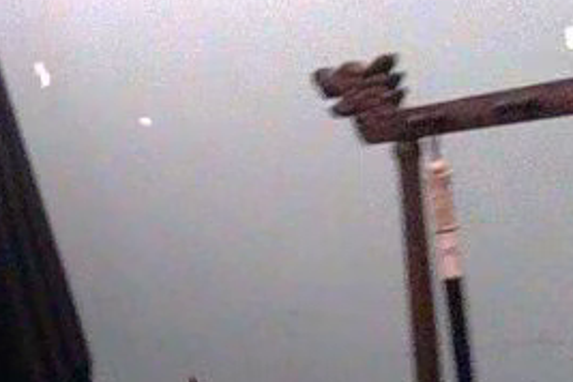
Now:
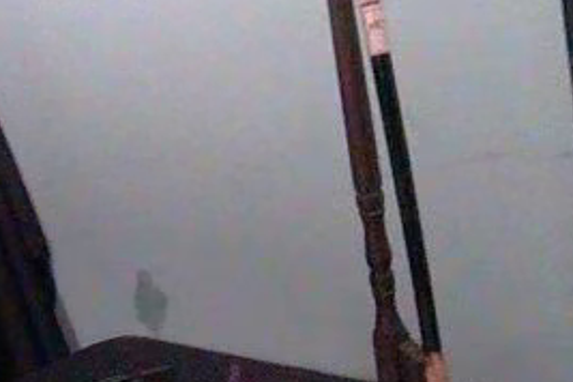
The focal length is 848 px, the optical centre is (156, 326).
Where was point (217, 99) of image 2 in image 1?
[274, 247]
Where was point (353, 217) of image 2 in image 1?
[402, 378]
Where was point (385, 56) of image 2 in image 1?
[458, 280]
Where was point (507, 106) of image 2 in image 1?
[565, 297]
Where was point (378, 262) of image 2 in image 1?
out of view
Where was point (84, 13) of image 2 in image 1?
[149, 149]
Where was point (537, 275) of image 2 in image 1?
out of view
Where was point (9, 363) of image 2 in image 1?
out of view
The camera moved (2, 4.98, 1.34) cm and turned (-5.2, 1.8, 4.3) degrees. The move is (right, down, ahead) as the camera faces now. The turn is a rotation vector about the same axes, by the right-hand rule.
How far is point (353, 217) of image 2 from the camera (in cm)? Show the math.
Match in image 1: (402, 378)
Lens distortion: small
Without the rotation = (402, 378) rotated by (5.2, -1.8, -4.3) degrees = (374, 283)
Parallax in y = 283 - 217 = 66 px
Pixels from centre = 283 - 326 = -43 px
Depth = (focal length * move down - pixels from centre * move ahead) / parallax = (848 * 4.98 - (-43) * 1.34) / 66 = (4223.04 - (-57.62)) / 66 = 4280.66 / 66 = 64.9 cm
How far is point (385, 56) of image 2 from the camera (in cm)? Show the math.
Match in image 1: (458, 280)
Lens distortion: small
Without the rotation = (458, 280) rotated by (5.2, -1.8, -4.3) degrees = (424, 182)
Parallax in y = 182 - 56 = 126 px
Pixels from centre = 182 - 326 = -144 px
Depth = (focal length * move down - pixels from centre * move ahead) / parallax = (848 * 4.98 - (-144) * 1.34) / 126 = (4223.04 - (-192.96)) / 126 = 4416 / 126 = 35.0 cm
